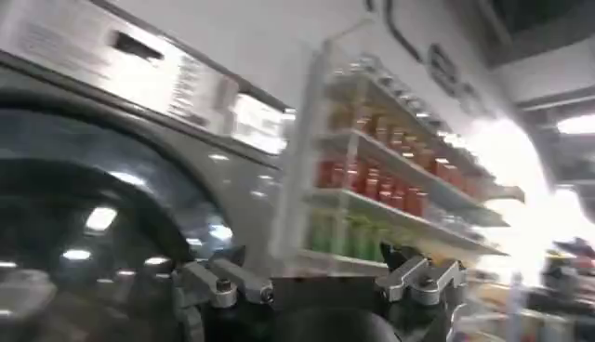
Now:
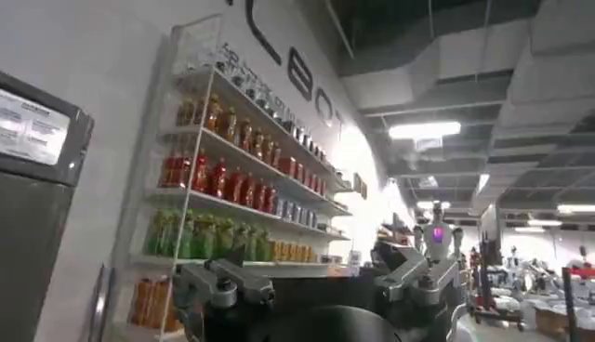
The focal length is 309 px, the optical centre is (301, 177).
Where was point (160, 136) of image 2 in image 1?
[314, 141]
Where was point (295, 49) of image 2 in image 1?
[437, 46]
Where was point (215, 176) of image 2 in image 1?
[367, 177]
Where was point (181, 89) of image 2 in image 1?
[332, 96]
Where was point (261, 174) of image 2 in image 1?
[411, 176]
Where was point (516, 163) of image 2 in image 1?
out of view
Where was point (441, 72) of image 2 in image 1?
out of view
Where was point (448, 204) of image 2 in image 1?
out of view
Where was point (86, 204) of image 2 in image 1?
hidden
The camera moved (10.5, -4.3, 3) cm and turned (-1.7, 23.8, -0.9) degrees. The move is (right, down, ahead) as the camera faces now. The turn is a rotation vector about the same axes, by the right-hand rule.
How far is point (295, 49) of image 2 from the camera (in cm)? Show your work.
In image 1: (437, 46)
Lens distortion: small
With the camera's turn undone = (437, 46) rotated by (1.7, -23.8, 0.9) degrees = (303, 48)
Shift in x = 303 - 295 = 8 px, too small to triangulate
Estimated depth ≈ 336.6 cm
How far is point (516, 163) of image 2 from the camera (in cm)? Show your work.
In image 1: out of view, so can't triangulate
Estimated depth ≈ 659.3 cm
